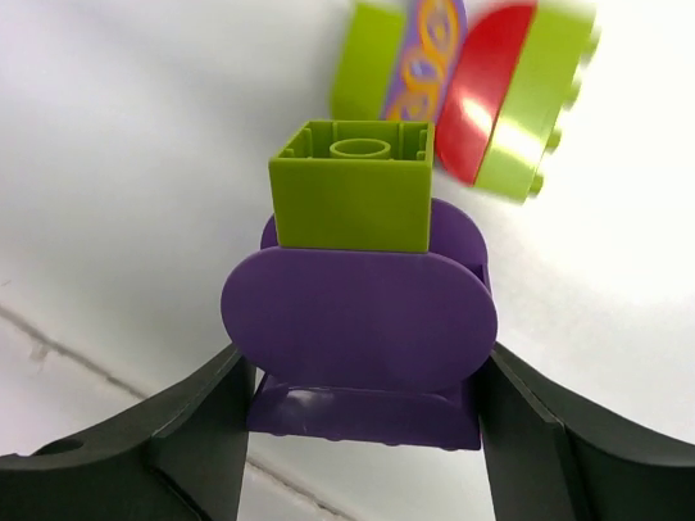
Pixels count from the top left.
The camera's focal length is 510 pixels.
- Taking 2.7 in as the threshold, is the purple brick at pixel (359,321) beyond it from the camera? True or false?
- true
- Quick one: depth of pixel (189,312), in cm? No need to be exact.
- 23 cm
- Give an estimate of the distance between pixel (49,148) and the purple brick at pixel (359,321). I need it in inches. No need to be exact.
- 7 in
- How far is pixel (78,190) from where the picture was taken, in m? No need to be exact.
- 0.23 m
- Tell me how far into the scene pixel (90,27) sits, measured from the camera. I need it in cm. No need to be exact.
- 21 cm
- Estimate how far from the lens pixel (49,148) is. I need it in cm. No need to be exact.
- 23 cm
